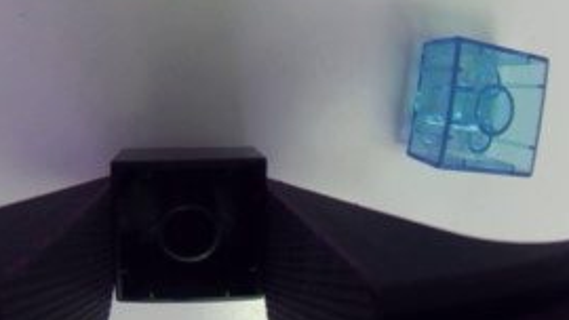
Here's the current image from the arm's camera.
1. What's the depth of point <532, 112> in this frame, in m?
0.115 meters
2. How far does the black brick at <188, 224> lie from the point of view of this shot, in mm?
97 millimeters
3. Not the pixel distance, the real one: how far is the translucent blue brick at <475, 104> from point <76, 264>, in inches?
3.7 inches
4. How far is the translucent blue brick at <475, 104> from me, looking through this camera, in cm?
11.2 centimeters
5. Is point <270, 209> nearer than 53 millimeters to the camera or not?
no
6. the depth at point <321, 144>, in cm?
12.9 centimeters
